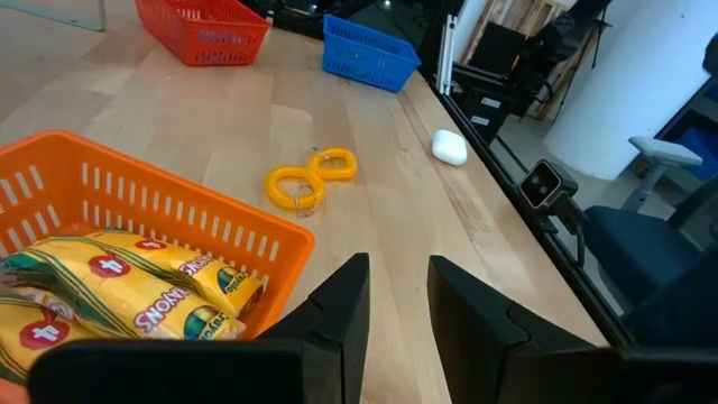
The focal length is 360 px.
**Depth ordering question: the spot at pixel (353, 55) in front of the spot at pixel (9, 128) relative to the camera? Return a boolean.**
false

**Depth ordering question: the spot at pixel (273, 155) in front of the spot at pixel (273, 211) relative to the camera? Return a boolean.**
false

**Depth ordering question: the spot at pixel (273, 43) in front of the spot at pixel (40, 33) relative to the camera? Return a boolean.**
false

**Can you measure the spot at pixel (273, 155) to the spot at pixel (273, 211)? No need to be exact.**
approx 3 inches

**Kindly provide the distance between the spot at pixel (353, 55) and the spot at pixel (642, 358). No need to be exact.**
~24 inches

**Estimate the distance that separates the spot at pixel (9, 128) and the spot at pixel (40, 33). No need to be exact.**
8 inches or so.

**Does the spot at pixel (642, 358) lie beyond 2 inches of the camera? Return a boolean.**
false

